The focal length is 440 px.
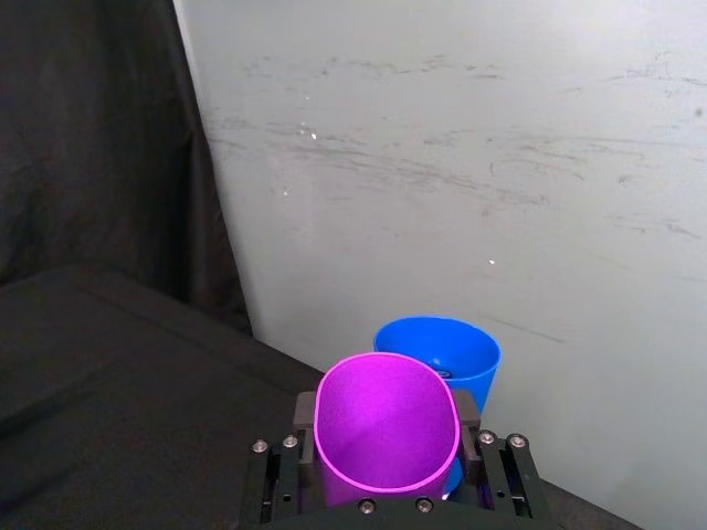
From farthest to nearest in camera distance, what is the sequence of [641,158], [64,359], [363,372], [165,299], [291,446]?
[165,299]
[64,359]
[641,158]
[363,372]
[291,446]

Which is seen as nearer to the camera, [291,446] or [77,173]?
[291,446]

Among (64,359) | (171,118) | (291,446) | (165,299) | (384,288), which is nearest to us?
(291,446)

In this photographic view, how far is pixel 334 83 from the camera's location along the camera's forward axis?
0.643 metres

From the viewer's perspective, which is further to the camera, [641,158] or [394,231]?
[394,231]

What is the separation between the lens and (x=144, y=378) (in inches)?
18.56

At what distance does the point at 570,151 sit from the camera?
1.568 feet

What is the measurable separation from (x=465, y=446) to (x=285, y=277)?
0.793m

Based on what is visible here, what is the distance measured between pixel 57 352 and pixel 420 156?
1.711 ft

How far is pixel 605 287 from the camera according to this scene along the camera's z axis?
0.512 m

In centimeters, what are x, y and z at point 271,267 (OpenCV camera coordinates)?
(-17.4, 0.4, 93.1)

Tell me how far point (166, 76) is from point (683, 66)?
0.748 meters

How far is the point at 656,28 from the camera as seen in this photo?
15.49 inches

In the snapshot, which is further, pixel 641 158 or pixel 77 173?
pixel 77 173

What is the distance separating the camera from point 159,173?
2.622 feet

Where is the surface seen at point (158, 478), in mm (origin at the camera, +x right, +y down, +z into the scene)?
(-162, 178, 359)

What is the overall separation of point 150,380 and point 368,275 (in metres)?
0.392

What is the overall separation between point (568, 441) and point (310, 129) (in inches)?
24.31

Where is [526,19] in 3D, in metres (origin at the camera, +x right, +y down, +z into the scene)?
(0.183, -0.261, 0.455)

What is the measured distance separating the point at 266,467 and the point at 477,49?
50.9 cm

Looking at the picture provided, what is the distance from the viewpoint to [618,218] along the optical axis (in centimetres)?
47.4

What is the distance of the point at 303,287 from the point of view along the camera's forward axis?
2.913 feet

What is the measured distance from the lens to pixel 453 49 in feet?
1.688
